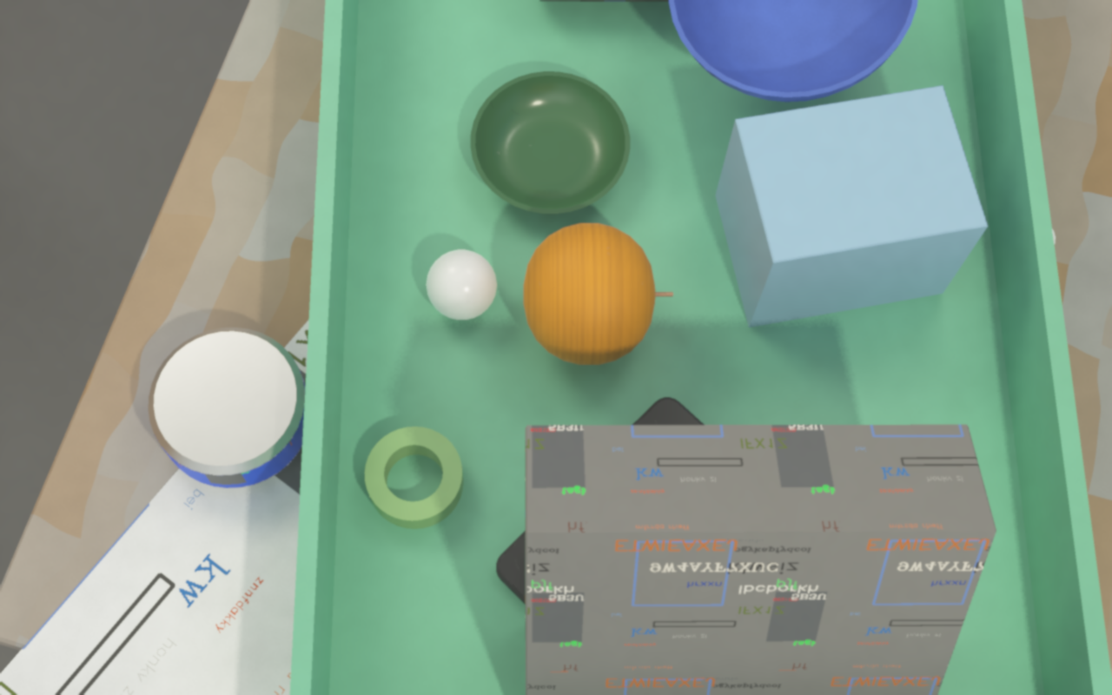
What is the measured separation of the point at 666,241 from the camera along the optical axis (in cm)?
90.6

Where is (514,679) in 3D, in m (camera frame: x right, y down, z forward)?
(-0.022, 0.176, 0.815)

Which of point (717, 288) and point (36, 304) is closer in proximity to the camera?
point (717, 288)

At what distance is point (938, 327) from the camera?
0.890 metres

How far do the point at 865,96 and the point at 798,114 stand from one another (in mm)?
130

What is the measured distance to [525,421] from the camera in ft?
2.838

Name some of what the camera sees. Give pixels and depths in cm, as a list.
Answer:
- box [750,558]: 68.2 cm
- bowl [550,142]: 92.2 cm

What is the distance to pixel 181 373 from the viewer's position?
837 millimetres

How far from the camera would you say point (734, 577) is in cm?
69.2

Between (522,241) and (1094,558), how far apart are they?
361 mm

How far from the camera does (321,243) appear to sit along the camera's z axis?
2.698 feet

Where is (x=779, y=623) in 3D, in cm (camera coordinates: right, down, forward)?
(10.5, 12.9, 71.9)

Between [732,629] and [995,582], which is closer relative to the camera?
[732,629]

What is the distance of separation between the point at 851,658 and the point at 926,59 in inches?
15.76

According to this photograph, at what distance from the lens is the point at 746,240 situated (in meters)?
0.853

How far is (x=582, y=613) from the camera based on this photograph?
711 millimetres

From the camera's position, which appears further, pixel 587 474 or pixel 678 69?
pixel 678 69

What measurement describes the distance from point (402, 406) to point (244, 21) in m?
0.275
